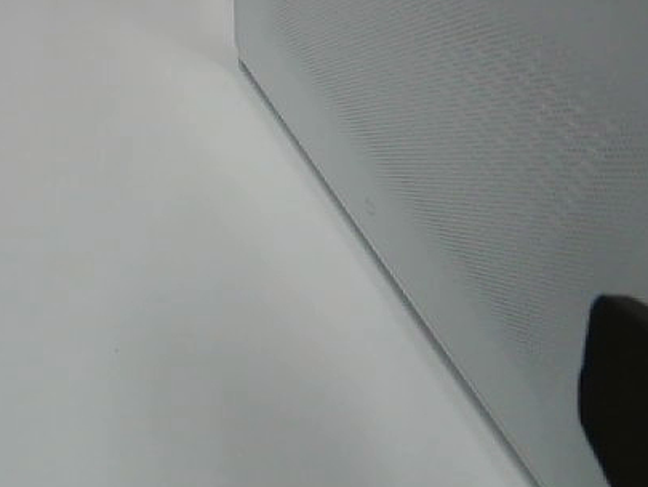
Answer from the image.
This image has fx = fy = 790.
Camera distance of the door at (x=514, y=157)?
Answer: ~0.283 meters
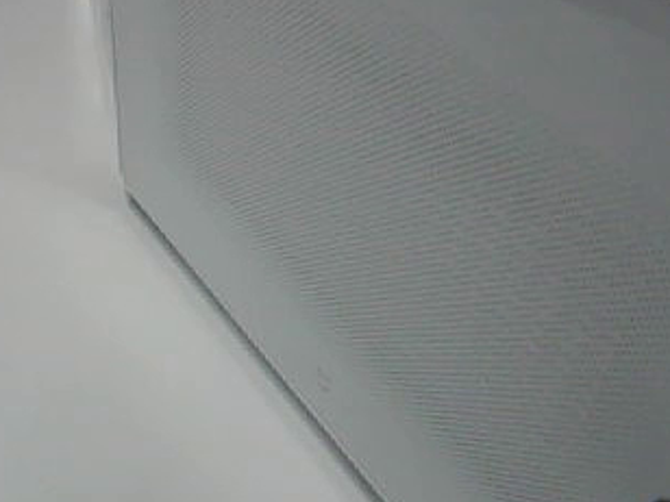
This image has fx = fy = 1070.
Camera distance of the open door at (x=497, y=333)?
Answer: ~0.297 meters
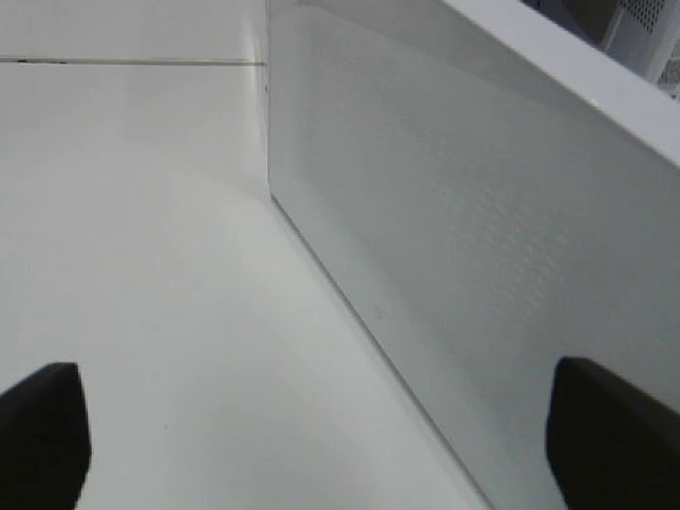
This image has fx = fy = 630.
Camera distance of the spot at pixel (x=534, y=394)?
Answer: ~0.290 meters
